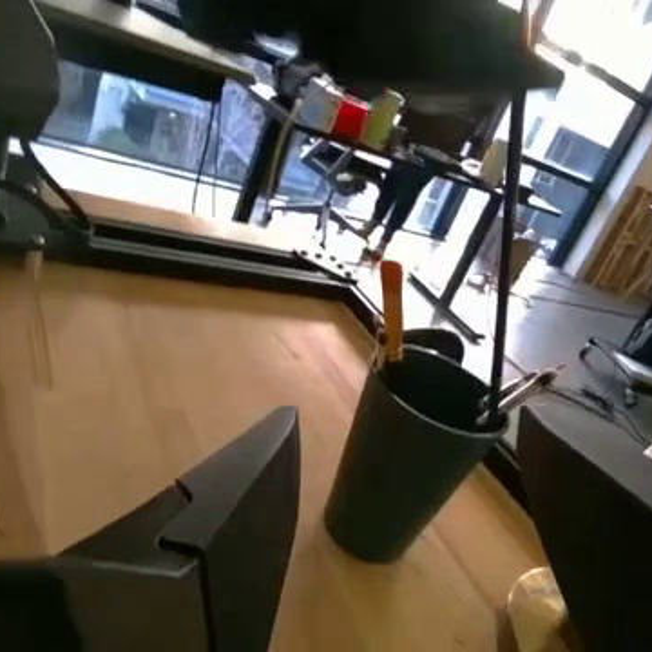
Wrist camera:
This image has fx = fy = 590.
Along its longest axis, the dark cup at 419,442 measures 12.1 centimetres.
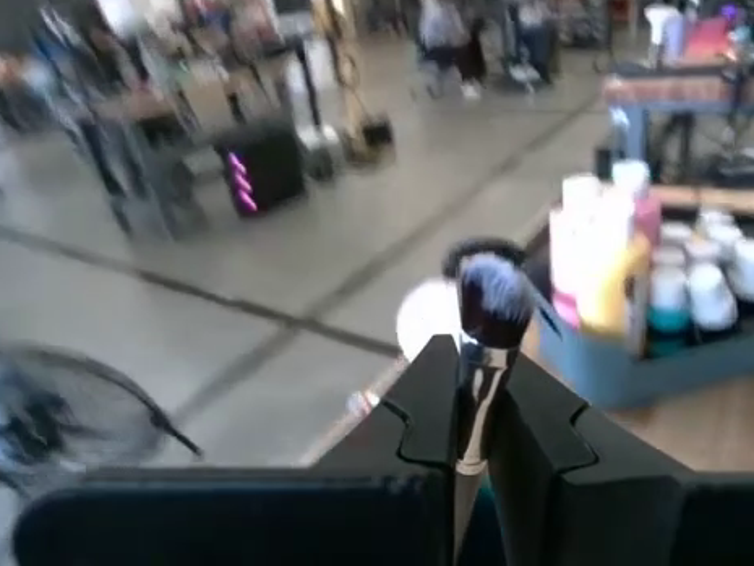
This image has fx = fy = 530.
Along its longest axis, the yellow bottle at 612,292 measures 10.3 centimetres.
